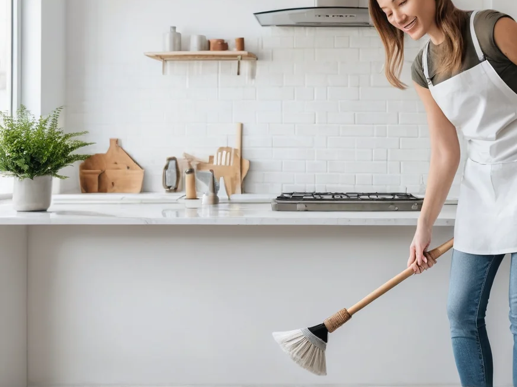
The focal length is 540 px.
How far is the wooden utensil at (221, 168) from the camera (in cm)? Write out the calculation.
Opposite edges: (228, 146), (228, 196)
True size ~ 32.1 cm
Size in the image = 196 - 146 = 50 px
Depth = focal length * true size / size in the image = 540 * 32.1 / 50 = 346.7 cm
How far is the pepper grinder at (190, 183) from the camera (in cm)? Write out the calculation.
Opposite edges: (190, 167), (191, 199)
True size ~ 15.7 cm
Size in the image = sqrt((191 - 190)**2 + (199 - 167)**2) = 32 px
Depth = focal length * true size / size in the image = 540 * 15.7 / 32 = 264.9 cm
